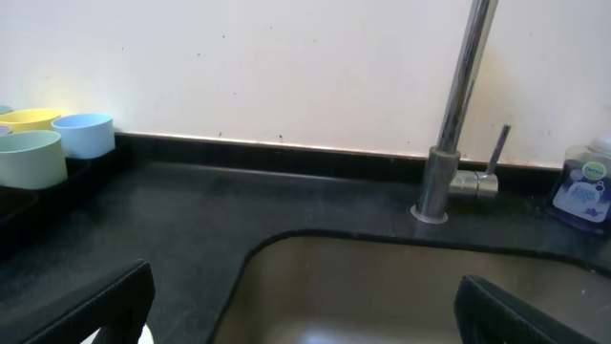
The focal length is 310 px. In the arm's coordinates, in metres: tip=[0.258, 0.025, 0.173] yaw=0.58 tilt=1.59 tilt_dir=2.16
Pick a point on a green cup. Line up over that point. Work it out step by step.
Green cup: at (32, 161)
Spot straight below the gripper: below the picture
Offset right in the picture ≈ -0.328 m
Offset up in the picture ≈ 0.257 m
Picture right, in the arm's axes = (cos(yaw), sin(yaw)) = (cos(0.58), sin(0.58)) = (0.836, 0.548)
Picture up, in the arm's axes = (-sin(yaw), cos(yaw)) = (-0.548, 0.836)
Move = offset right × picture right + offset up × picture up = -0.328 × (0.836, 0.548) + 0.257 × (-0.548, 0.836) = (-0.415, 0.035) m
New position = tip + move = (0.258, 0.025) + (-0.415, 0.035) = (-0.157, 0.060) m
Length of the move = √((-0.415)² + 0.035²) = 0.416 m
Lined up before the move (within 0.02 m)? 0.416 ≥ 0.02, so no
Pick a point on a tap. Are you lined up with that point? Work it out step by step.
Tap: at (446, 182)
Spot straight below the gripper: below the picture
Offset right in the picture ≈ 0.169 m
Offset up in the picture ≈ 0.271 m
Picture right, in the arm's axes = (cos(yaw), sin(yaw)) = (cos(0.58), sin(0.58)) = (0.836, 0.548)
Picture up, in the arm's axes = (-sin(yaw), cos(yaw)) = (-0.548, 0.836)
Move = offset right × picture right + offset up × picture up = 0.169 × (0.836, 0.548) + 0.271 × (-0.548, 0.836) = (-0.007, 0.319) m
New position = tip + move = (0.258, 0.025) + (-0.007, 0.319) = (0.251, 0.344) m
Length of the move = √((-0.007)² + 0.319²) = 0.319 m
Lined up (within 0.02 m)? 0.319 ≥ 0.02, so no
